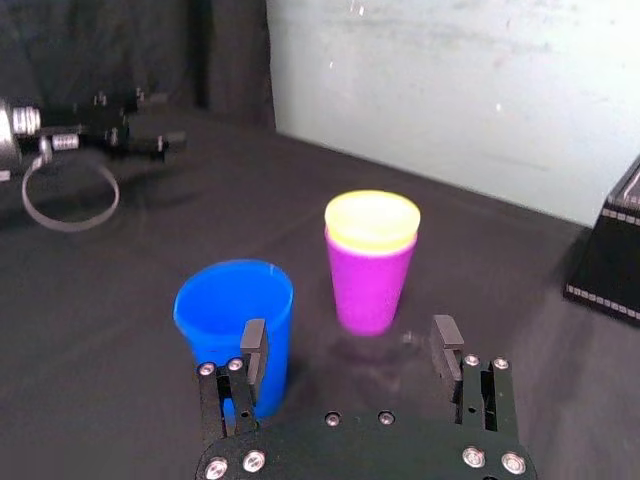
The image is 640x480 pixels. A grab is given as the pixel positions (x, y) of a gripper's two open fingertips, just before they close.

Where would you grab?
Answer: [[311, 246], [429, 254]]

